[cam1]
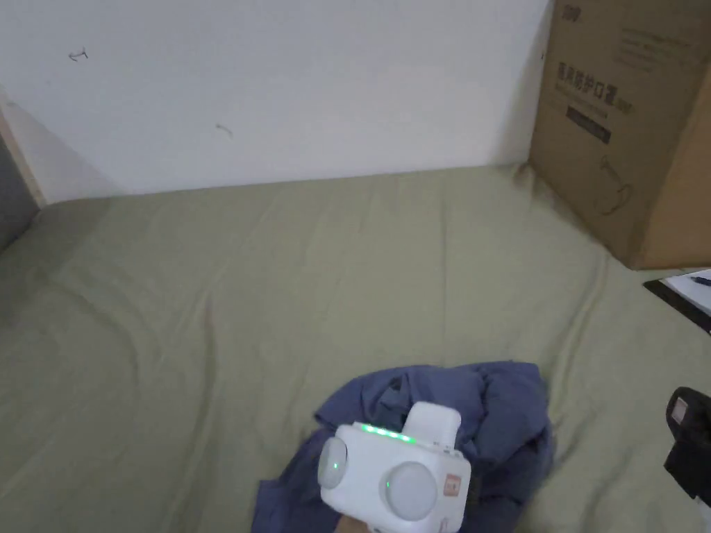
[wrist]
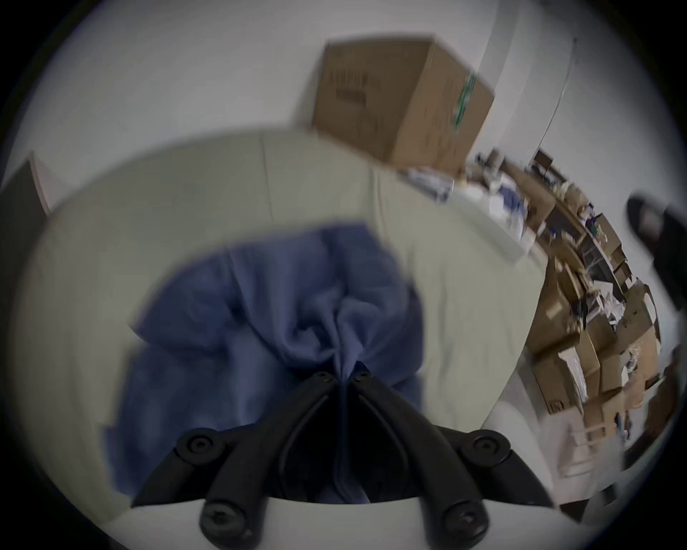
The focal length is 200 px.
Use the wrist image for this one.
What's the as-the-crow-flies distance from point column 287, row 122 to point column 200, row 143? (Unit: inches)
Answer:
19.2
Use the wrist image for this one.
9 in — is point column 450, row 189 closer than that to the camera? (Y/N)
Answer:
N
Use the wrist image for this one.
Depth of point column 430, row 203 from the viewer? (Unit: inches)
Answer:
18.6
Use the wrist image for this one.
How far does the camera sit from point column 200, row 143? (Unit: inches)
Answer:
18.8
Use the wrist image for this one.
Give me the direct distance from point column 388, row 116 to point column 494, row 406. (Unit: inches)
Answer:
29.5
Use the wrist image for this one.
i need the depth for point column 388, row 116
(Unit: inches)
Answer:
19.9
